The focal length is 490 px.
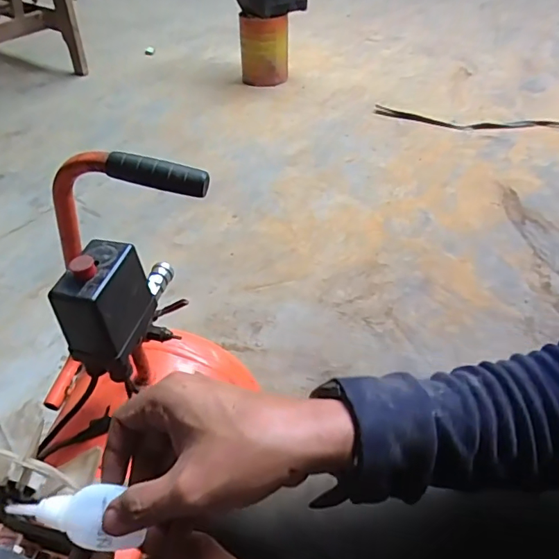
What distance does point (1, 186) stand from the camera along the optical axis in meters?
1.297

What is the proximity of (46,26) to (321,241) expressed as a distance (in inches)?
61.49

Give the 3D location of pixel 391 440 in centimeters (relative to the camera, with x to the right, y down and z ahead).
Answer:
(5.9, 8.6, 27.0)

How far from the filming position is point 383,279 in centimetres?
105.6

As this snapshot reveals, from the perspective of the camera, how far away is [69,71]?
77.50 inches

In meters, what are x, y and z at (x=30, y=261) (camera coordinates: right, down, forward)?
(-0.546, -0.039, 1.040)

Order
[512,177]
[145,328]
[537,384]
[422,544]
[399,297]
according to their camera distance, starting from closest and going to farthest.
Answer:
[537,384]
[422,544]
[145,328]
[399,297]
[512,177]

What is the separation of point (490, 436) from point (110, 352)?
0.284 meters

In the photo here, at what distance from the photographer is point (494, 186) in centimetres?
133.2

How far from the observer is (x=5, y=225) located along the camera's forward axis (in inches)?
46.66

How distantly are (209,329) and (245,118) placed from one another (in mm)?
934

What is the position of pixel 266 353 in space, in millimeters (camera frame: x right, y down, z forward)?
(-25, 134, 905)

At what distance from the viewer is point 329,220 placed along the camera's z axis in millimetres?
1228

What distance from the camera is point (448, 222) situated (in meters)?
1.195

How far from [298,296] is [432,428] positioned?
2.458ft

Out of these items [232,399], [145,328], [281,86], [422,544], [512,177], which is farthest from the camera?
[281,86]

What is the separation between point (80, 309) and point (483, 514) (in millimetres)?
360

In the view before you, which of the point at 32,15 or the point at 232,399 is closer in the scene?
the point at 232,399

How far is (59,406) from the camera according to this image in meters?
0.557

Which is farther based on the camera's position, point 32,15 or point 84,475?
point 32,15

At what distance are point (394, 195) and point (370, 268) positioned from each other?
1.035 ft

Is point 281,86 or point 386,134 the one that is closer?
point 386,134

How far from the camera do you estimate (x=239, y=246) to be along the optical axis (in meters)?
1.125
